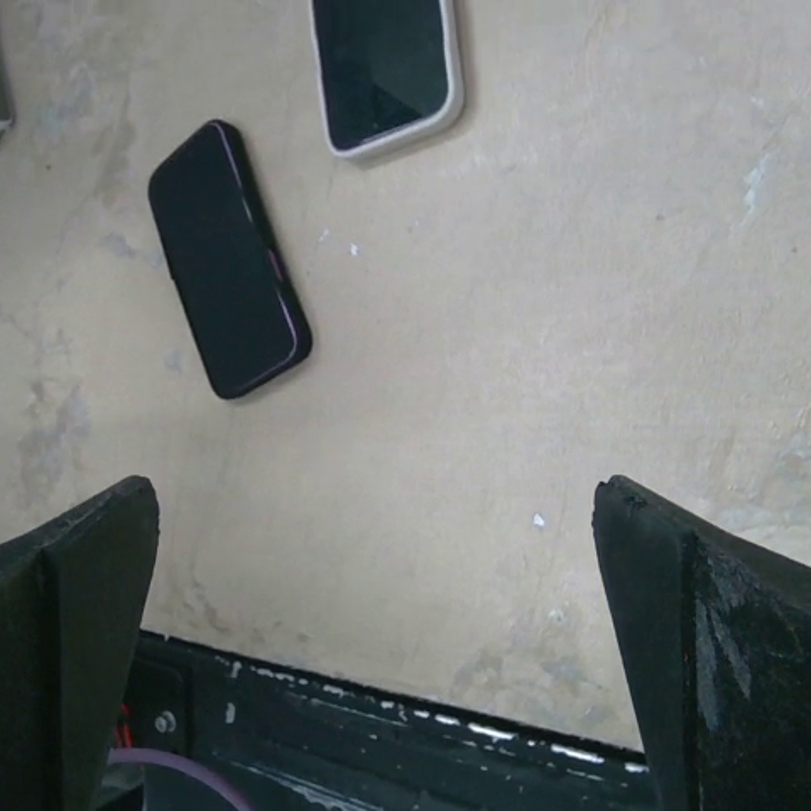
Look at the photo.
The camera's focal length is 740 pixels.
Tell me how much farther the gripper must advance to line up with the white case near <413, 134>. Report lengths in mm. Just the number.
238

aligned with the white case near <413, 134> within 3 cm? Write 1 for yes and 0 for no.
0

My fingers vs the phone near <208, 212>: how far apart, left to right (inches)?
3.9 to the left

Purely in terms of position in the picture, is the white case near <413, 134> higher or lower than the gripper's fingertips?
higher

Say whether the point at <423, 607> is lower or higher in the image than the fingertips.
lower

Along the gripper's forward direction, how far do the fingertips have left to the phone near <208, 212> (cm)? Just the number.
27.1

